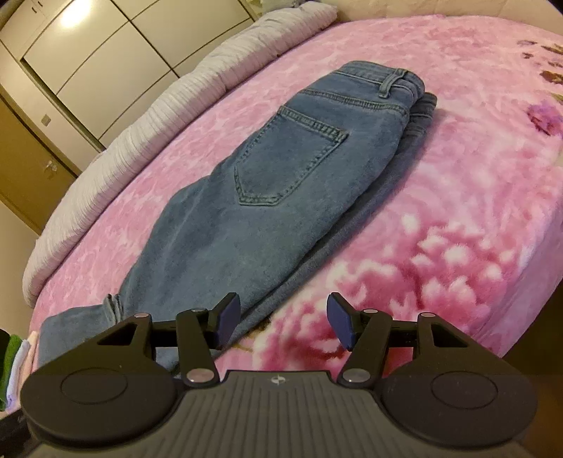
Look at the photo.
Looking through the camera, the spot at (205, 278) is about 24.9 centimetres away.
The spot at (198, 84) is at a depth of 76.5 centimetres.
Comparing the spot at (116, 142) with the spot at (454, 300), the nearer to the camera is the spot at (454, 300).
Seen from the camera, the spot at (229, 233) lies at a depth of 26.7 centimetres.
